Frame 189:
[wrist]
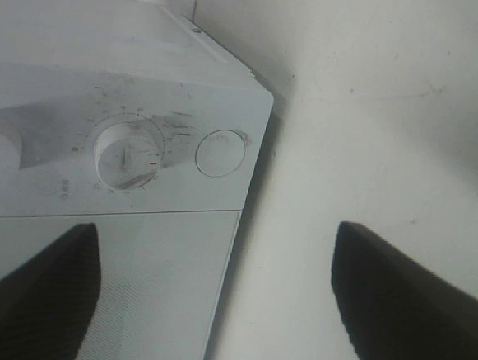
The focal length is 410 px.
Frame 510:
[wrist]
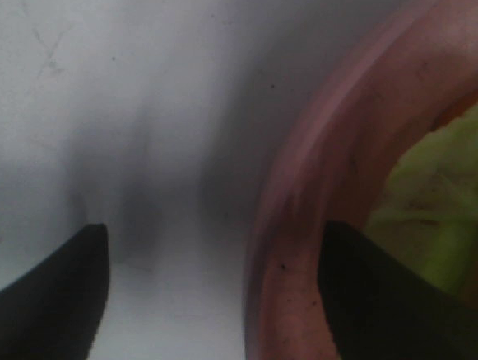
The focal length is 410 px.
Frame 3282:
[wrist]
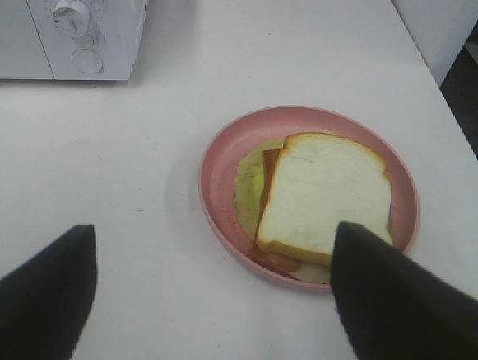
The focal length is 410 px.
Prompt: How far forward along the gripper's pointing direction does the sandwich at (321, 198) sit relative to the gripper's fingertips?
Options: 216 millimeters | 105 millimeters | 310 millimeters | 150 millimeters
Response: 216 millimeters

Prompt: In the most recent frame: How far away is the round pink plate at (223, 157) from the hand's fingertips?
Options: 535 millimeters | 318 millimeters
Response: 318 millimeters

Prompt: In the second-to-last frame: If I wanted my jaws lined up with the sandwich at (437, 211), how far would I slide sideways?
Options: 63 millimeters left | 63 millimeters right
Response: 63 millimeters right

